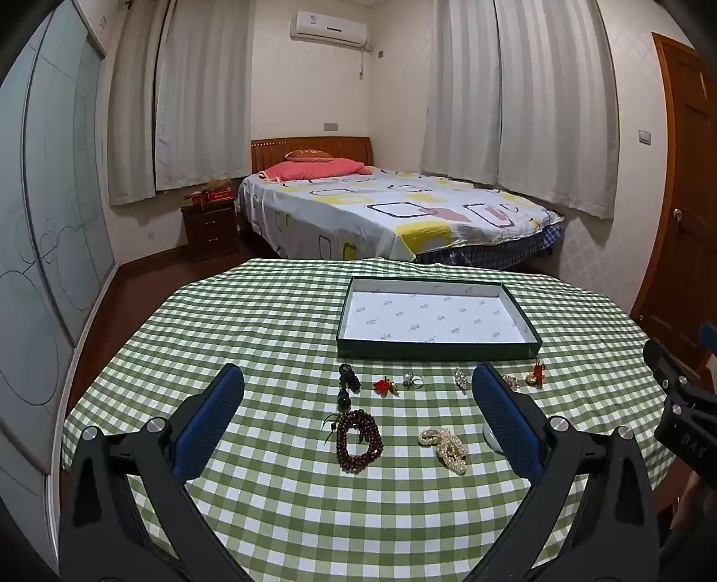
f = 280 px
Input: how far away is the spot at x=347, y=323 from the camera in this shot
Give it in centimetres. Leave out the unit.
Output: 48.1
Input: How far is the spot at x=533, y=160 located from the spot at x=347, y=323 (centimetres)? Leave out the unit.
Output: 177.1
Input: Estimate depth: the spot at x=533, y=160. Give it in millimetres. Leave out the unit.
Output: 1425
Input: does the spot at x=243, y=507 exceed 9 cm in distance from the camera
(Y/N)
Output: Y
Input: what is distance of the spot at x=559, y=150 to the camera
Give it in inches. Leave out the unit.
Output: 48.3
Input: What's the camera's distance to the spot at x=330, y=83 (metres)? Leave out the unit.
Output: 2.367
